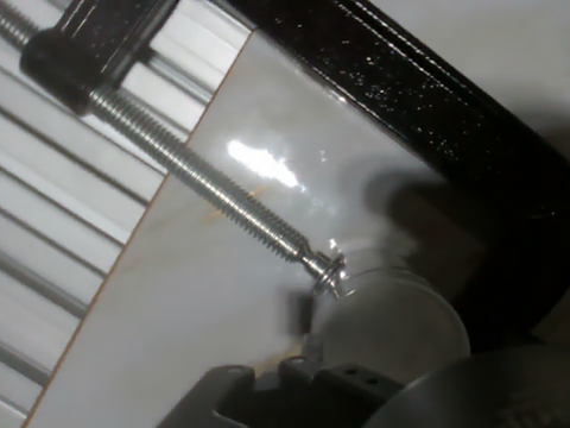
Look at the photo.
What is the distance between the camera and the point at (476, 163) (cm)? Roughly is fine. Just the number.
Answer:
28
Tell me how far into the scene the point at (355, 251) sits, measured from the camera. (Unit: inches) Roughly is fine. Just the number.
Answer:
12
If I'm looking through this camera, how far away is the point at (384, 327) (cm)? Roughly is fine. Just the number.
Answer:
22
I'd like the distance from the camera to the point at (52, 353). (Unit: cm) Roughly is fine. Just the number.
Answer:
32
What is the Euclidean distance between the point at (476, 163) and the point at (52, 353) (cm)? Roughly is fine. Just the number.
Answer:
26
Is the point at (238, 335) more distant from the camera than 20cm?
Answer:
yes
